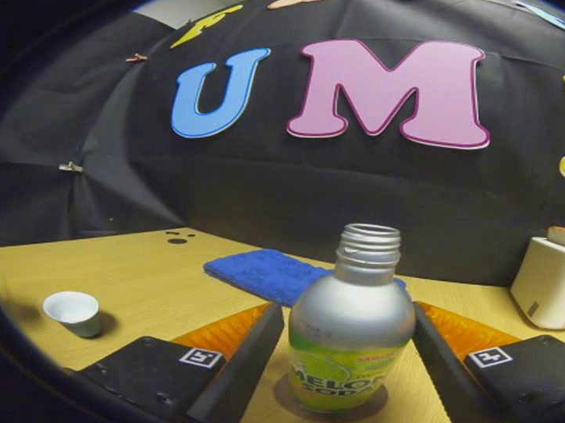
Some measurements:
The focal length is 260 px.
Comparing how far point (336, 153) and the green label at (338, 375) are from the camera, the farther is point (336, 153).
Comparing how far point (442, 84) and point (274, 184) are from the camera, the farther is point (274, 184).
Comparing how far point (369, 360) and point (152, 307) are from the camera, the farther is point (152, 307).
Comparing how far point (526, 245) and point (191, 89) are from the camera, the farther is point (191, 89).
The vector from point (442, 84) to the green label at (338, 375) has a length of forty-nine centimetres.
